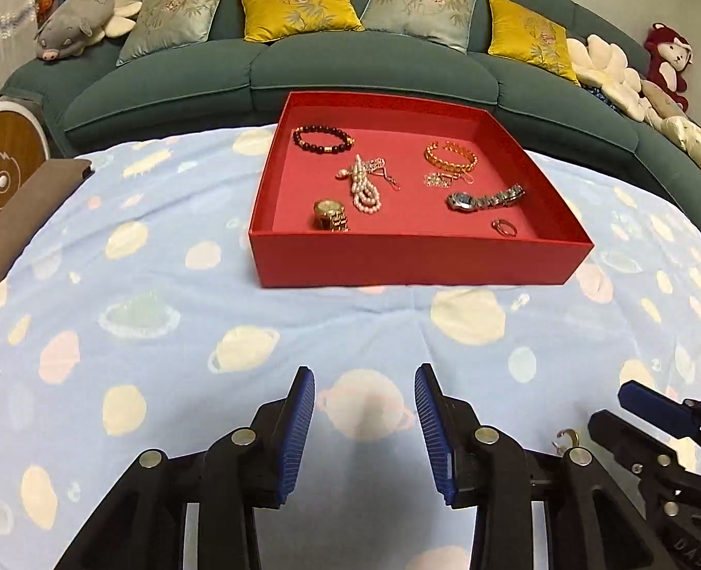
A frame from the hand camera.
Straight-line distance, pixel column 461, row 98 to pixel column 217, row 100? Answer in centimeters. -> 66.5 cm.
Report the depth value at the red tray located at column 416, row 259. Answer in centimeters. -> 19.1 cm.
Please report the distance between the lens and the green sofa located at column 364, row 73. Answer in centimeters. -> 70.7 cm.
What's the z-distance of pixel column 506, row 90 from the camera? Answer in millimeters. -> 740 mm.
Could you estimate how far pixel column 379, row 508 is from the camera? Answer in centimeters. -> 12.9 cm.
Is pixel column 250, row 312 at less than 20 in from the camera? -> Yes.
